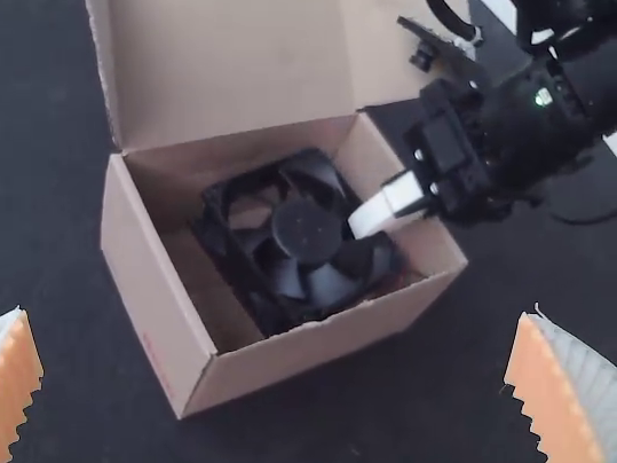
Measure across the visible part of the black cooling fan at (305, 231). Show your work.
Actual size ≈ 9.7 cm
Opposite edges: (229, 282), (356, 197)
Size in the image = √((356 − 229)² + (282 − 197)²) = 153 px
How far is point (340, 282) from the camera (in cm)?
35.5
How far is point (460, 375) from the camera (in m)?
0.427
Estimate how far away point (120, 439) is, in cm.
32.7
